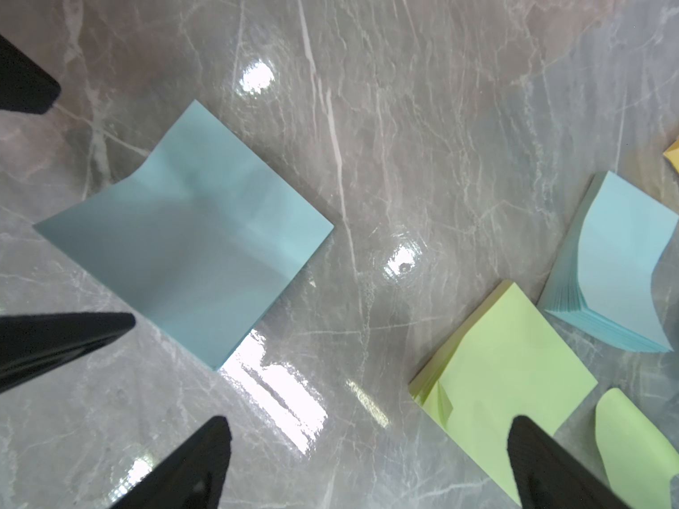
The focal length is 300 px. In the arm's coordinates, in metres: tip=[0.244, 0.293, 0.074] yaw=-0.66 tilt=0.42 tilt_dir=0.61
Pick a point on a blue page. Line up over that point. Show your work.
Blue page: pixel (240, 227)
Going straight down, the gripper lands at: (355, 357)
Offset right in the picture ≈ -0.054 m
Offset up in the picture ≈ 0.062 m
Picture right, in the arm's axes = (cos(yaw), sin(yaw)) = (cos(-0.66), sin(-0.66)) = (0.790, -0.613)
Picture up, in the arm's axes = (-sin(yaw), cos(yaw)) = (0.613, 0.790)
Move = offset right · picture right + offset up · picture up = -0.054 · (0.790, -0.613) + 0.062 · (0.613, 0.790) = (-0.005, 0.082) m
Target = tip + move = (0.244, 0.293) + (-0.005, 0.082) = (0.239, 0.375) m
Distance to move = √((-0.005)² + 0.082²) = 0.082 m
Lined up before the move (within 0.02 m)? 0.082 ≥ 0.02, so no
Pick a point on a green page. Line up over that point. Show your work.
Green page: pixel (508, 370)
Going straight down, the gripper lands at: (355, 357)
Offset right in the picture ≈ 0.079 m
Offset up in the picture ≈ -0.006 m
Picture right, in the arm's axes = (cos(yaw), sin(yaw)) = (cos(-0.66), sin(-0.66)) = (0.790, -0.613)
Picture up, in the arm's axes = (-sin(yaw), cos(yaw)) = (0.613, 0.790)
Move = offset right · picture right + offset up · picture up = 0.079 · (0.790, -0.613) + (-0.006) · (0.613, 0.790) = (0.059, -0.053) m
Target = tip + move = (0.244, 0.293) + (0.059, -0.053) = (0.303, 0.240) m
Distance to move = √(0.059² + (-0.053)²) = 0.079 m
Lined up before the move (within 0.02 m)? 0.079 ≥ 0.02, so no
